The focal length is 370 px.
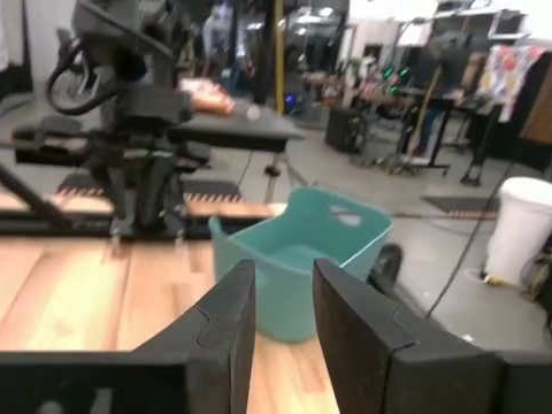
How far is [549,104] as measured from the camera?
4345mm

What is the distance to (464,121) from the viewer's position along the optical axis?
523.9 centimetres

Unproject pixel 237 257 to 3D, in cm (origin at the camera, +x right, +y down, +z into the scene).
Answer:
(-4.6, 6.0, 43.9)

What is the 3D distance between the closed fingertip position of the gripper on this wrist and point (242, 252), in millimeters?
327

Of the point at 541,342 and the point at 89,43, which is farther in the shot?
the point at 541,342

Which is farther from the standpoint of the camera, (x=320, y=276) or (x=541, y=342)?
(x=541, y=342)

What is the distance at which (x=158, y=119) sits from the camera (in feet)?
1.27

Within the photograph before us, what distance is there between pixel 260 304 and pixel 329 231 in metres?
0.22

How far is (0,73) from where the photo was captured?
167.13 inches

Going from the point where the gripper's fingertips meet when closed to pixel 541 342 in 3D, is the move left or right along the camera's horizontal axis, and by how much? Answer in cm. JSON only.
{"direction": "right", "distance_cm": 133.2}

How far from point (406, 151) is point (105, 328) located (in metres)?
4.74

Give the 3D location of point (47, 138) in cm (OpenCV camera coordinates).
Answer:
(-22.6, -6.8, 35.1)

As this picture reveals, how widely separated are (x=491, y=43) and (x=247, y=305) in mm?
5698

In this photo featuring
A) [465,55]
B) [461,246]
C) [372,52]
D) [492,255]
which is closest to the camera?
[492,255]

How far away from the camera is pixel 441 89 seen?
4.20 m

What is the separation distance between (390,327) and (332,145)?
5.27 meters

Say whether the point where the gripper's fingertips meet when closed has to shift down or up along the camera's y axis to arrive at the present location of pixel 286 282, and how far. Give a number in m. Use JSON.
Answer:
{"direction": "down", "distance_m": 0.065}

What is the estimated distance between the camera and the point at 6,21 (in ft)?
13.64

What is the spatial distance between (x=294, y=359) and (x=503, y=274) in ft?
8.04

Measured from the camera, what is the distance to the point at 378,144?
5.18m

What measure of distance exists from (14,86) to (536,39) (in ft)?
21.03

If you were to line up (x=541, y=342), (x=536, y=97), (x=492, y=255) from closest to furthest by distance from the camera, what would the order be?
(x=541, y=342) → (x=492, y=255) → (x=536, y=97)

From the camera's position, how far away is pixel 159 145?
415 millimetres

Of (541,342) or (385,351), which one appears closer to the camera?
(385,351)

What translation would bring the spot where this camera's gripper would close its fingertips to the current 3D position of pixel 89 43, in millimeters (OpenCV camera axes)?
(-186, -179, 240)

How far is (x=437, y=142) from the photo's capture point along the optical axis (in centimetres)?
456.5

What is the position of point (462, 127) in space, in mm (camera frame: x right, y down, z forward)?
(2592, -1110, 5310)
